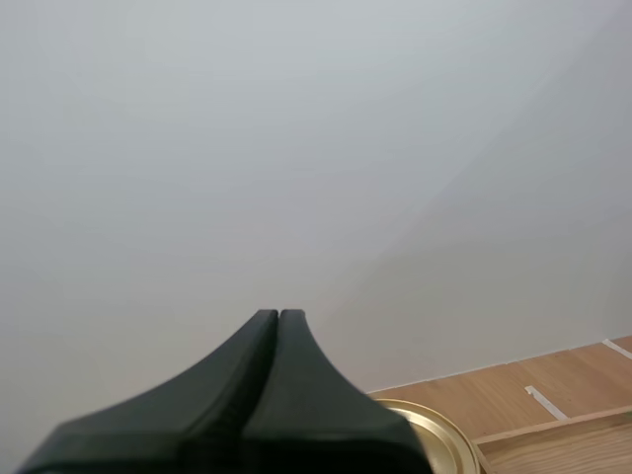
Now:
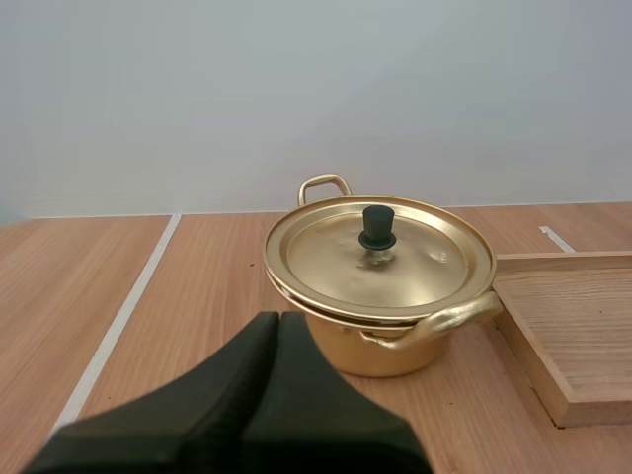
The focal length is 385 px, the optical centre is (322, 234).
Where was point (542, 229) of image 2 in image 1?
[528, 390]
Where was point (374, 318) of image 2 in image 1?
out of view
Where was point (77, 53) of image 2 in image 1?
[112, 310]
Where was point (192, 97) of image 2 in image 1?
[205, 326]
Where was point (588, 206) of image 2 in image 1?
[564, 355]
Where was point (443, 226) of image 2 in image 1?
[431, 425]
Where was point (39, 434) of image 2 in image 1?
out of view
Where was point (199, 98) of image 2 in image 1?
[211, 326]
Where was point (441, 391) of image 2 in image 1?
out of view
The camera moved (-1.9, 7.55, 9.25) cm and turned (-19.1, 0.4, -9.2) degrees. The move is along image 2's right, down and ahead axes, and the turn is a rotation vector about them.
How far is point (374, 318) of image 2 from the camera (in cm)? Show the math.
Match in image 1: out of view, so can't triangulate
Depth by eye ≈ 21.7 cm
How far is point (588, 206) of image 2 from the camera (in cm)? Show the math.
Match in image 1: (564, 355)
Lens distortion: small
With the camera's turn undone = (564, 355) rotated by (19.1, -0.4, 9.2) degrees = (535, 257)
Disparity in x = 535 - 588 = -53 px
Pixels from centre = 535 - 322 = 213 px
Depth = (focal length × move right - pixels from centre × move ahead) / disparity = (385 × (-1.9) - 213 × 9.25) / (-53) = (-731.5 - 1970.25) / (-53) = -2701.75 / (-53) = 51.0 cm
